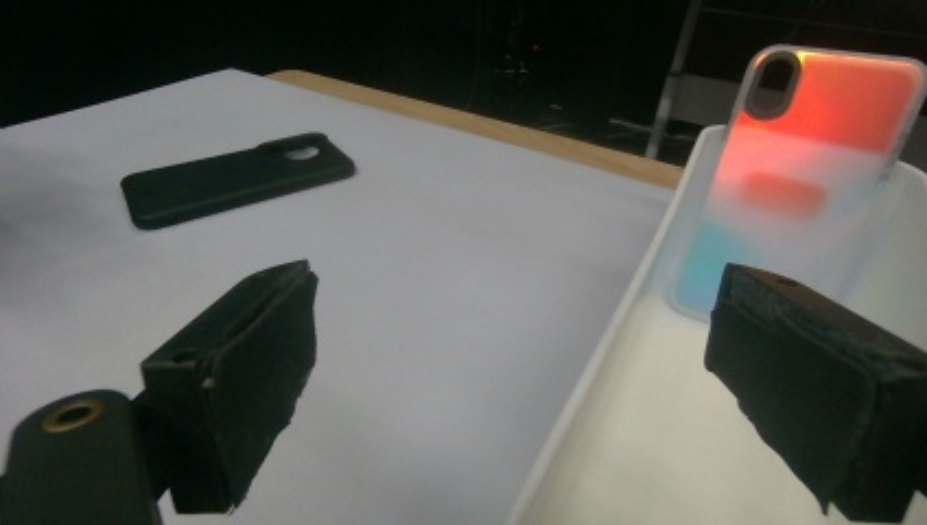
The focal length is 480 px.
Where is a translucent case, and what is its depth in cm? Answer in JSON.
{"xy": [803, 165], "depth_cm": 24.0}
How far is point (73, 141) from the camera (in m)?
0.43
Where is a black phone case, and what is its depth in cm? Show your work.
Location: (235, 178)
Endpoints: (128, 205), (342, 152)
Apparent size = √((342 - 128)² + (205 - 152)²) = 220 px
Real size ≈ 16.0 cm
Depth = focal length · real size / apparent size = 480 · 16.0 / 220 = 34.9 cm
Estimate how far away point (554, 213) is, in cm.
36.2
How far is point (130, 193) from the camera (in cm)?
34.3
